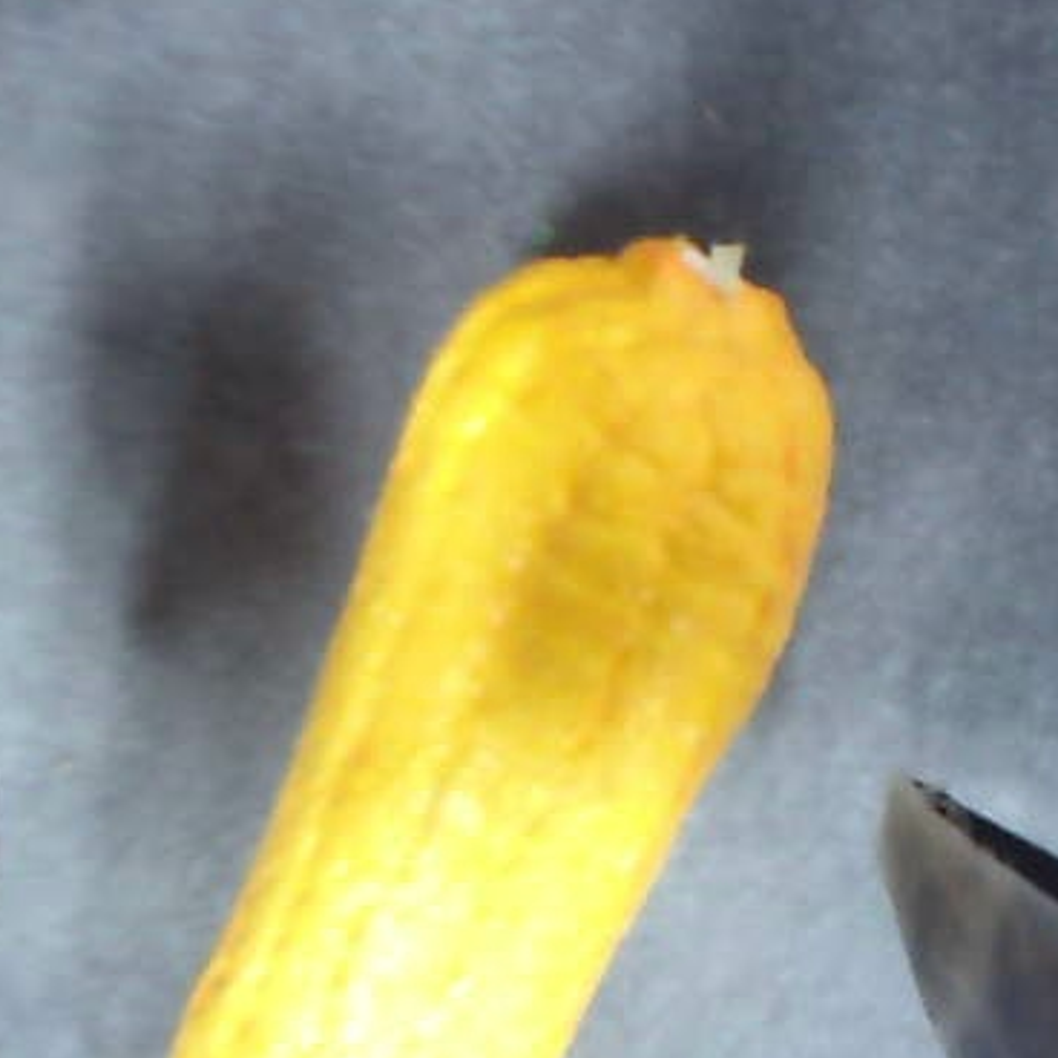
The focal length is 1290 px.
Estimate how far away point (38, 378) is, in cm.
14.9
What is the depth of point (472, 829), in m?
0.114
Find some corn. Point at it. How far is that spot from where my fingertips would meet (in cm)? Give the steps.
Where the fingertips would meet: at (473, 867), depth ≈ 12.3 cm
Corn: at (498, 820), depth ≈ 11.4 cm
Ahead = object depth − fingertip depth = 11.4 − 12.3 = -0.9 cm
Right of the fingertips ≈ 0.2 cm
Down from the fingertips ≈ -0.6 cm
Distance = √(ahead² + right² + down²) = √((-0.9)² + 0.2² + (-0.6)²) = 1.1 cm
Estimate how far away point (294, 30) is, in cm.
14.0
